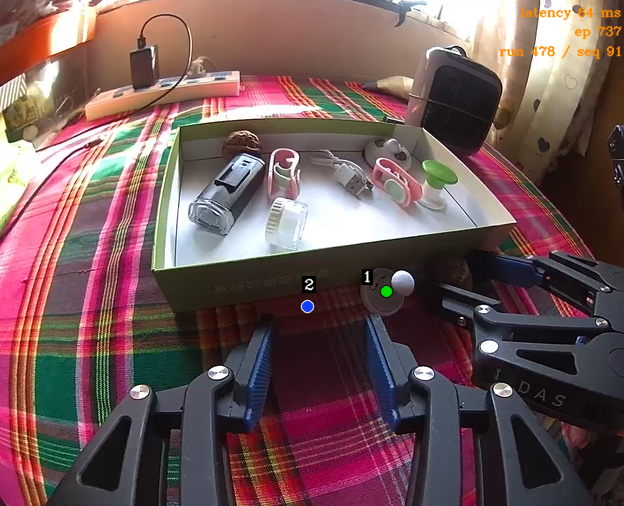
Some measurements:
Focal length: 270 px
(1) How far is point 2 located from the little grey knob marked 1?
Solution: roughly 0.042 meters
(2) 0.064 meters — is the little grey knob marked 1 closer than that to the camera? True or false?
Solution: false
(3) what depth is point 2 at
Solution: roughly 0.139 meters
